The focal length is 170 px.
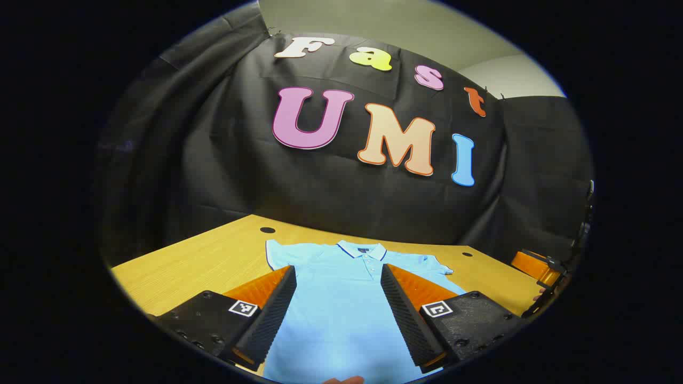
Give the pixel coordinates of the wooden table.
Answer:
(203, 261)

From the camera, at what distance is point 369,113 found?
61.9 centimetres

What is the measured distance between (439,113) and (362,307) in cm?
88.6

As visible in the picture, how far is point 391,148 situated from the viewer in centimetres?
62.9

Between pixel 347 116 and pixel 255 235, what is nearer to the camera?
pixel 255 235

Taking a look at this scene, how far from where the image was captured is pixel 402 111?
2.030 feet

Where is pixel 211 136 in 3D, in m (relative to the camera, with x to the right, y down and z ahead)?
(-0.594, -0.309, 0.567)

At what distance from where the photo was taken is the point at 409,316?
0.223ft

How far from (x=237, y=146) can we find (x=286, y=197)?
32.7 centimetres

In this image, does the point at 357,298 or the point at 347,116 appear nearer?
the point at 357,298

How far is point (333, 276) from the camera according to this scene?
34.0cm

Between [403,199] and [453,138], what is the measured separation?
42.8 centimetres

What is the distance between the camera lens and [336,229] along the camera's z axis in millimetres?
669

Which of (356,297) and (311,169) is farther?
(311,169)

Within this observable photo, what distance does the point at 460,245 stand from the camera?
0.693m

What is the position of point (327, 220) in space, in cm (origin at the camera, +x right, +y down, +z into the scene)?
(-5.3, 10.6, 66.3)

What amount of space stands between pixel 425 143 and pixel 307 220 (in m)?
0.613

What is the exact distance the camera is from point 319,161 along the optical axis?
0.634 metres
